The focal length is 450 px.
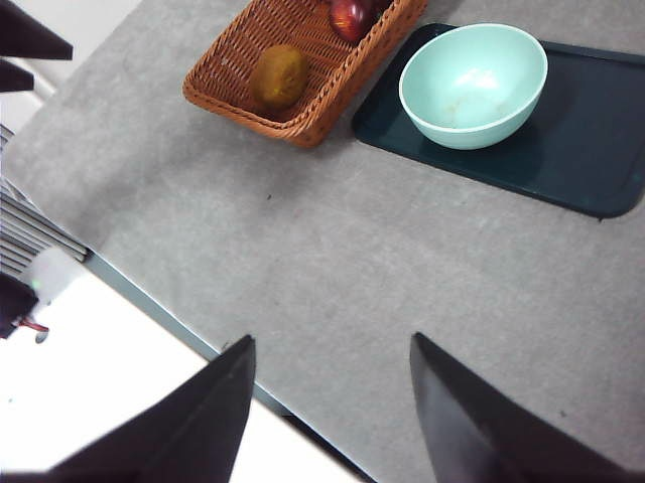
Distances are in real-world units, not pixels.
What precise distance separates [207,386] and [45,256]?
54.0cm

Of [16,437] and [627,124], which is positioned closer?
[627,124]

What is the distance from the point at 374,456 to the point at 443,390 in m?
0.27

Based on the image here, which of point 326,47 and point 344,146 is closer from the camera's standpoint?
point 344,146

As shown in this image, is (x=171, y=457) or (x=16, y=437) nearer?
(x=171, y=457)

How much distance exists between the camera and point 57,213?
573mm

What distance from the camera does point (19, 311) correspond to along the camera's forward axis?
19.17 inches

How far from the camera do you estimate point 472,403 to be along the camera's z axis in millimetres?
85

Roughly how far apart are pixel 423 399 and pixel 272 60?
0.44m

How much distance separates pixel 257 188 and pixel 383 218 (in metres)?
0.15

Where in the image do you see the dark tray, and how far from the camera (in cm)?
(595,151), 37.4 cm

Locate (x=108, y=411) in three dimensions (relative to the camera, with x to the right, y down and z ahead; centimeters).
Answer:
(-20.1, 15.5, 41.4)

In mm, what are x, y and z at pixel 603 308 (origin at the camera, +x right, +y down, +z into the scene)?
(192, 48, 322)

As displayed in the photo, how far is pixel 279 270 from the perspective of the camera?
42.6cm

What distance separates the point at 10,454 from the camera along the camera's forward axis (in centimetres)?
42.7

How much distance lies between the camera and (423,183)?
1.372 ft

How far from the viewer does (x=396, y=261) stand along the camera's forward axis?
1.281 ft

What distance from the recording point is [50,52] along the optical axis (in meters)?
0.30

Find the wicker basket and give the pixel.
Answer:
(264, 112)
